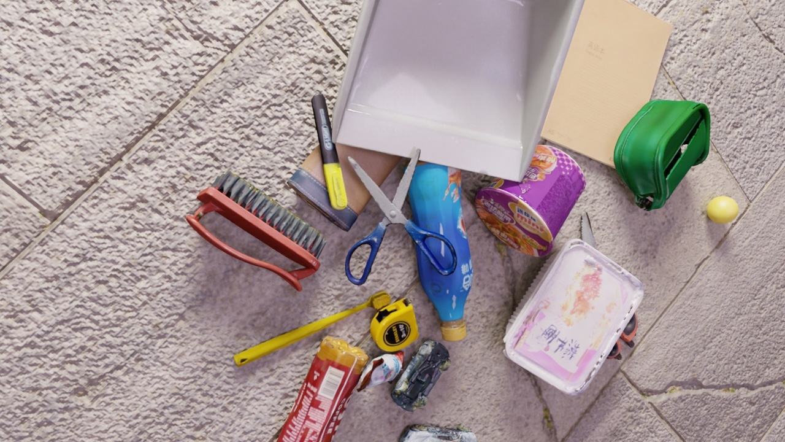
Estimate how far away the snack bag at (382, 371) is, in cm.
64.6
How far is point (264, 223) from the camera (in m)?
0.556
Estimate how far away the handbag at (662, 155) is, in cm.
75.1
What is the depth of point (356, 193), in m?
0.612
